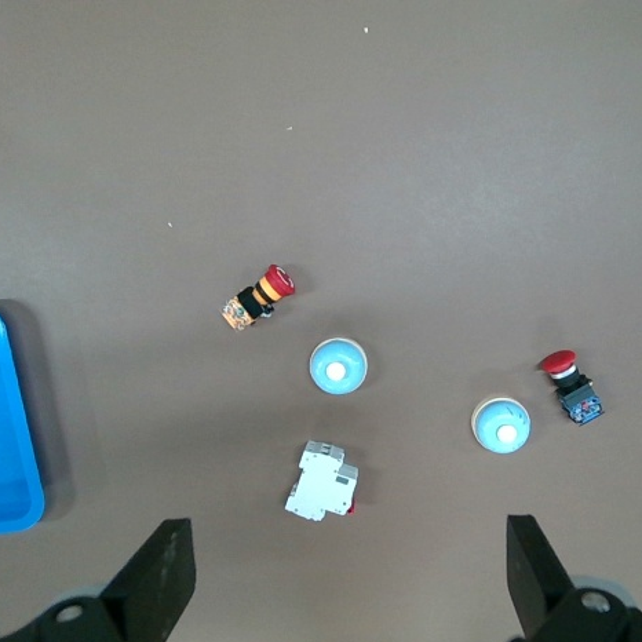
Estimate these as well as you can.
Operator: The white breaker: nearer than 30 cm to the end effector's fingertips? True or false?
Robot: False.
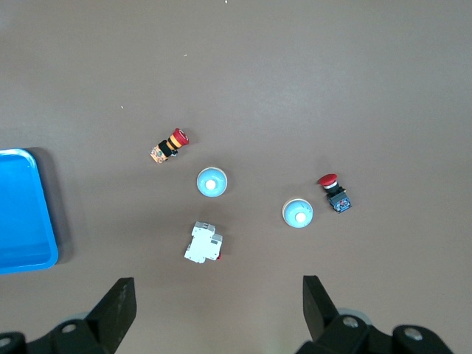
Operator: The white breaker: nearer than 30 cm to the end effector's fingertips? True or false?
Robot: False.
